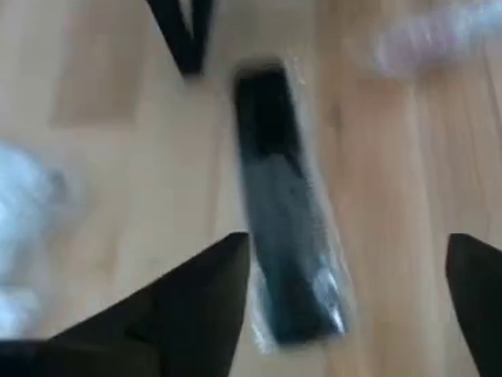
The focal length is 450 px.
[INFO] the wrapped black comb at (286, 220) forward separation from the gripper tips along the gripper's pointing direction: 71 mm
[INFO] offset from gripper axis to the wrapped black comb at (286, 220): 19 mm to the left; 27 mm down
